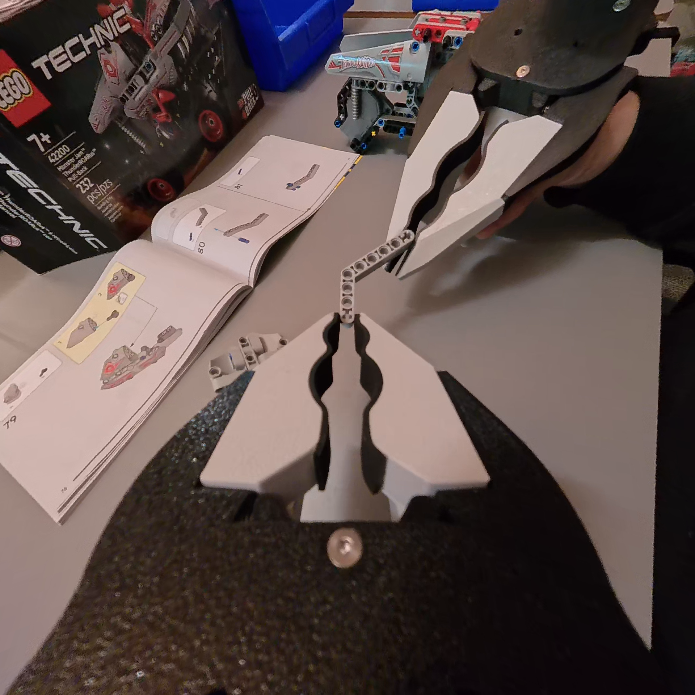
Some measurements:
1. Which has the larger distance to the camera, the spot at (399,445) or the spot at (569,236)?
It would be the spot at (569,236).
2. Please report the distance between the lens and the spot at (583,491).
It's 15.5 centimeters away.
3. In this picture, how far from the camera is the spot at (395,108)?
The depth is 28.7 centimeters.
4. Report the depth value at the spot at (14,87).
About 19.0 centimeters from the camera.
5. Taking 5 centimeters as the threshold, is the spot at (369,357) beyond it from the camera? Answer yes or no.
Yes.
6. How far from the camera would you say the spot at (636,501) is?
Somewhere near 15.1 centimeters.
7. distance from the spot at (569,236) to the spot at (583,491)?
18.8 centimeters
